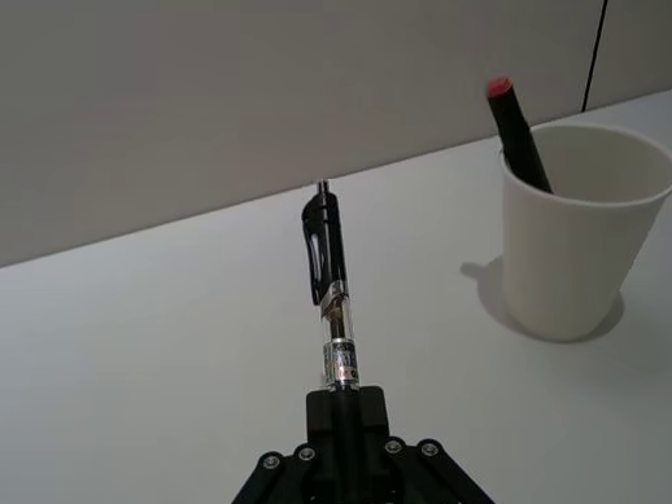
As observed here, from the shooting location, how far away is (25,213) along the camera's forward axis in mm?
408

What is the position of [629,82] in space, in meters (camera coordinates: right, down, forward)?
(0.315, -0.182, 0.543)

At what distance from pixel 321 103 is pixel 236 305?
0.193m

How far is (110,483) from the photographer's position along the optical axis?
0.895 feet

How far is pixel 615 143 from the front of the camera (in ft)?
0.946

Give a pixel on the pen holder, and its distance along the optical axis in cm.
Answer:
(579,231), 24.9 cm

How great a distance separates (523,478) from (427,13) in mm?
358

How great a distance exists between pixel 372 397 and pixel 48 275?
34.9 cm

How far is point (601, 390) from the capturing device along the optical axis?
0.291 metres

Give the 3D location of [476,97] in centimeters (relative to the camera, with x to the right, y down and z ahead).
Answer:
(13.6, -15.0, 49.2)

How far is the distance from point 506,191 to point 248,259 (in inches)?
8.26

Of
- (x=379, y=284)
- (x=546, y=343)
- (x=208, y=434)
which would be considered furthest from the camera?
(x=379, y=284)

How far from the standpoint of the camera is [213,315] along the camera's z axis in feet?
1.186

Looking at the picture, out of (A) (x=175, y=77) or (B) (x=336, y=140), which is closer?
(A) (x=175, y=77)

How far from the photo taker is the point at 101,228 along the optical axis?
1.442 ft

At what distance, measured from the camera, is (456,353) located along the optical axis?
319 millimetres

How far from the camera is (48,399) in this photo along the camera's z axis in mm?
316

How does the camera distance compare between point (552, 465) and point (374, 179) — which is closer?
point (552, 465)
